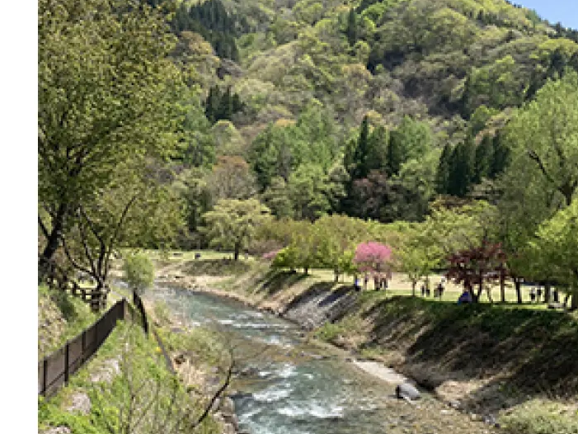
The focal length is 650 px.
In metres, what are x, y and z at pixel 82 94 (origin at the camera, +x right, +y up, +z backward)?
(-2.00, 1.18, -6.70)

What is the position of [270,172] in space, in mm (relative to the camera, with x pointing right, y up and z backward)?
(-863, 2199, -33720)

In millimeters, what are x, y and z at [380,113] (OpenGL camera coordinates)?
(5480, 6078, -38887)

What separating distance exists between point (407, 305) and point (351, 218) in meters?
10.8

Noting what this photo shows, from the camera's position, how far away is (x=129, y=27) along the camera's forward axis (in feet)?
25.4

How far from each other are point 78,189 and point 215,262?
811 inches

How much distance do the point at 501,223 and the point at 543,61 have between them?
57.3ft

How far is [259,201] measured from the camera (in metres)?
29.1

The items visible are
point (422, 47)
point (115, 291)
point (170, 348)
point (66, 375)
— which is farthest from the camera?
point (422, 47)

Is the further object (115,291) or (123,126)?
(115,291)

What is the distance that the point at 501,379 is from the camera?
10.2 meters

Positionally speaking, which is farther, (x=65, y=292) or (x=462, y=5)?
(x=462, y=5)

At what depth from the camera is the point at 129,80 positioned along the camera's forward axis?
7020mm

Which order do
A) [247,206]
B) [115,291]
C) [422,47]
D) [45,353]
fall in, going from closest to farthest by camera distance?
[45,353], [115,291], [247,206], [422,47]

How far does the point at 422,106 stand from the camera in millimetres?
37363

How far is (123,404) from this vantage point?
4.50m

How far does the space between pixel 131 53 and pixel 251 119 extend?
32495 mm

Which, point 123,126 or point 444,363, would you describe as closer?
point 123,126

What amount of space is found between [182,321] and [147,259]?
6.94 feet

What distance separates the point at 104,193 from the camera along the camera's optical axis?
8524 millimetres

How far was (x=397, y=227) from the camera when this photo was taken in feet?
66.8

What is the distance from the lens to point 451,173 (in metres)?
25.9

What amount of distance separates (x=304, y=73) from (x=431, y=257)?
2510cm
